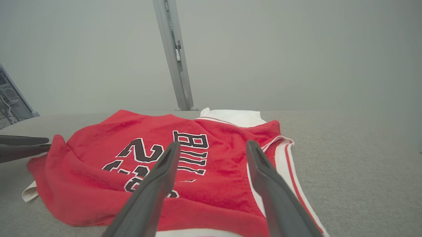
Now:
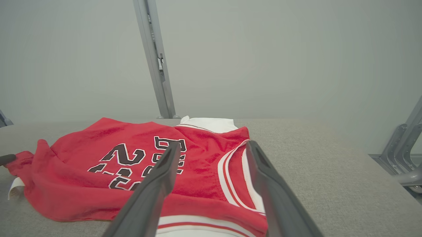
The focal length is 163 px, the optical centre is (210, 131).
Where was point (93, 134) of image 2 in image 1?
[110, 127]
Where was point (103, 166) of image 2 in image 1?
[119, 162]
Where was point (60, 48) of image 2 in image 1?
[79, 40]
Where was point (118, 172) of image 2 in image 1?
[134, 170]
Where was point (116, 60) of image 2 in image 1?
[133, 50]
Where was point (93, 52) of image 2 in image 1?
[110, 42]
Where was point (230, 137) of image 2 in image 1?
[259, 133]
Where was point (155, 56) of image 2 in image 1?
[173, 46]
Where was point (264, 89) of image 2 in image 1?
[291, 78]
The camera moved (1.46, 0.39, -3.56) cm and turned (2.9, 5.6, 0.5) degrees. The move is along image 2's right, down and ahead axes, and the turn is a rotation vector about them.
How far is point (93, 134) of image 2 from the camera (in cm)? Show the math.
Same point in image 1: (110, 127)
Lens distortion: small
Corrected for the turn = (110, 127) rotated by (-2.9, -5.6, -0.5) degrees = (87, 136)
Shift in x = 87 - 93 = -6 px, too small to triangulate
Estimated depth ≈ 33.1 cm
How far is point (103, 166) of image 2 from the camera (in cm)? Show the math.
Same point in image 1: (119, 162)
Lens distortion: small
Corrected for the turn = (119, 162) rotated by (-2.9, -5.6, -0.5) degrees = (96, 174)
Shift in y = 174 - 166 = 8 px, too small to triangulate
Estimated depth ≈ 25.9 cm
